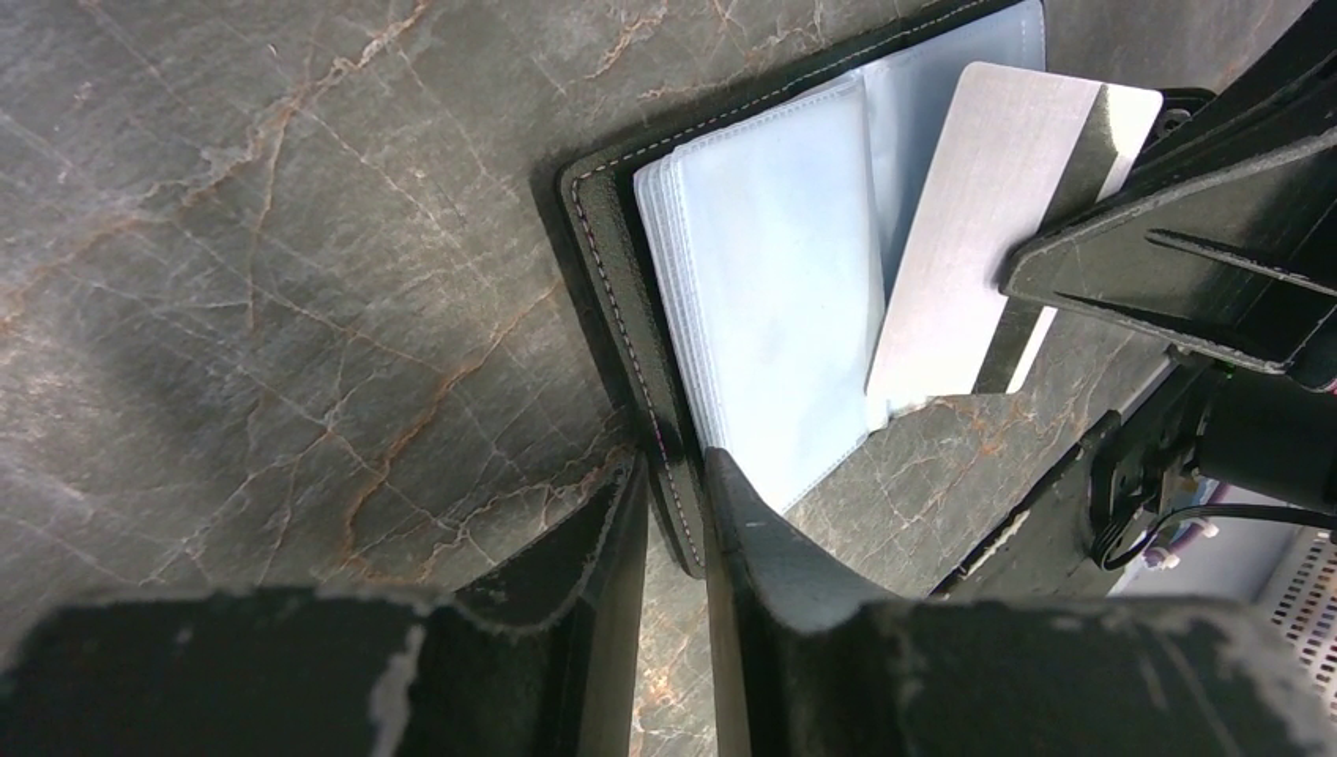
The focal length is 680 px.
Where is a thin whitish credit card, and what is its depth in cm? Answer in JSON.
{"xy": [1042, 137], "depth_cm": 16.2}
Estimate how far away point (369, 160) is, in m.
0.105
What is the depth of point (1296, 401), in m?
0.315
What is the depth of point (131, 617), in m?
0.033
